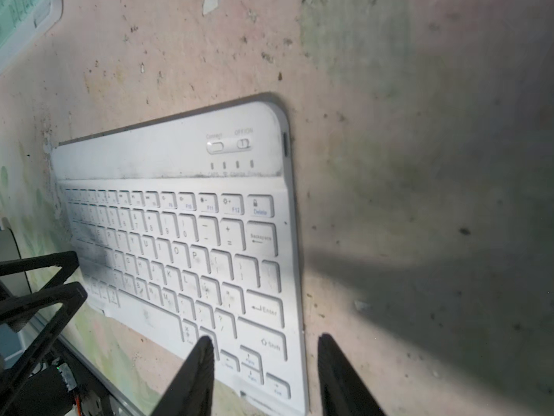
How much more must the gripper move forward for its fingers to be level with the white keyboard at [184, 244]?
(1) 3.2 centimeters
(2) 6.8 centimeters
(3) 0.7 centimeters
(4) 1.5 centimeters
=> (2) 6.8 centimeters
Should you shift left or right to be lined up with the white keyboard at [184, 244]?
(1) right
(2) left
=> (2) left
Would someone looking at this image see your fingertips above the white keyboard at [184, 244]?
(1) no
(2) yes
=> (1) no
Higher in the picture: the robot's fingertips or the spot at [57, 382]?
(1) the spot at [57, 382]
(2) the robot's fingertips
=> (2) the robot's fingertips
